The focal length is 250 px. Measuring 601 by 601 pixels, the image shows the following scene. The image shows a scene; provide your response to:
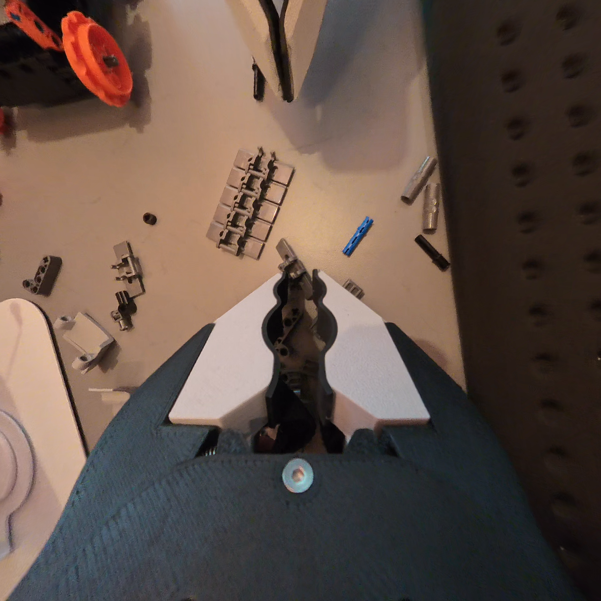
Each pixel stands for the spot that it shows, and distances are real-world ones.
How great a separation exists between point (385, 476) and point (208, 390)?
0.05 meters

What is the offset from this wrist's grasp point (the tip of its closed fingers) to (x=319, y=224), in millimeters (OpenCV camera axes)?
(11, -31, 2)

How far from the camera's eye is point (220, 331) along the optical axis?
0.297 ft

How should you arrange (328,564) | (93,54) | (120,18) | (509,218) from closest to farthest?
(328,564) < (509,218) < (93,54) < (120,18)

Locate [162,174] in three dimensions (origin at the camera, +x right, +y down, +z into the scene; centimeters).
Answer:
(-9.4, -8.6, 17.1)

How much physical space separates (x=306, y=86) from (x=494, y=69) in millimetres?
96

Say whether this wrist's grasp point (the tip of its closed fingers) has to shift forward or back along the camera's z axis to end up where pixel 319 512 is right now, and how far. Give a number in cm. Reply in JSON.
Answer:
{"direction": "back", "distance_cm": 10.7}

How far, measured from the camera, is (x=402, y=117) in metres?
0.14

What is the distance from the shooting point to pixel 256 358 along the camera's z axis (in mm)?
80

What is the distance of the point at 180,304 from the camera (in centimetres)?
17.1

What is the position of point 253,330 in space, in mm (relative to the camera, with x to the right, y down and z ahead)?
(-17, 11, 91)

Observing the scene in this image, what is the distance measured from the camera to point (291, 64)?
0.11 metres

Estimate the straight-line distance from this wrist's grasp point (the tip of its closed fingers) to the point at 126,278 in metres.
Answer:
0.12

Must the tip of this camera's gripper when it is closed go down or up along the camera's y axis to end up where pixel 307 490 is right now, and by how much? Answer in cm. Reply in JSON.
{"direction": "down", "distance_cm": 5.1}

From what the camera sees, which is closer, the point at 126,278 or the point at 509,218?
the point at 509,218

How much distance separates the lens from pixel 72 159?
0.602 feet

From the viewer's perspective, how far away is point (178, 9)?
0.543 ft

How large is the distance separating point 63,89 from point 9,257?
5.15 inches

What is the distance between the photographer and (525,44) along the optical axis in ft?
0.38

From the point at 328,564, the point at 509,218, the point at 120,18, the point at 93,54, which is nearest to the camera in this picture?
the point at 328,564

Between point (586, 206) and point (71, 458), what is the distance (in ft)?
1.13

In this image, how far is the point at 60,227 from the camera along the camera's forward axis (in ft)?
0.61

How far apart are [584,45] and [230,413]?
0.671 feet

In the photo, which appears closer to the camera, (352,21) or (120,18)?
(352,21)

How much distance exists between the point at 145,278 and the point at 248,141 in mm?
114

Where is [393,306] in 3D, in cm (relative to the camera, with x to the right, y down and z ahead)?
(5.4, 0.3, 14.7)
